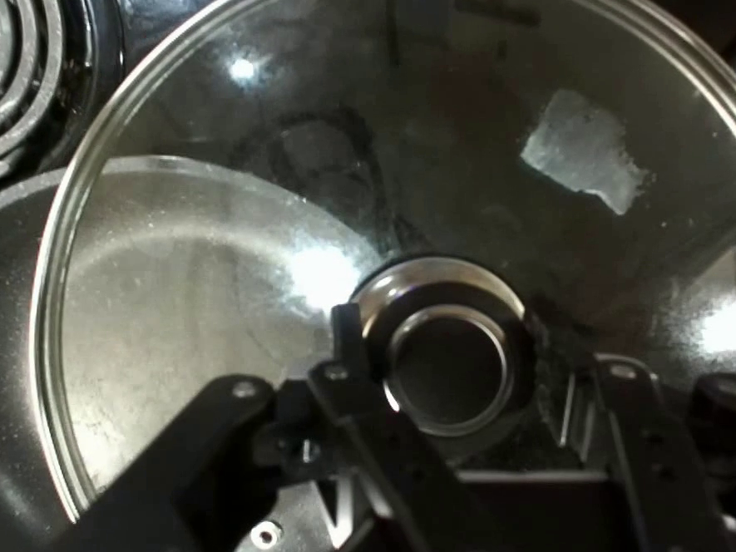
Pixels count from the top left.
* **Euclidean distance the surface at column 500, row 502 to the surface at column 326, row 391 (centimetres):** 4.0
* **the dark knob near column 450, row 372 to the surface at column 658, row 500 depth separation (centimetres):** 7.5
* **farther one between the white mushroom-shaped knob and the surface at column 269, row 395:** not in view
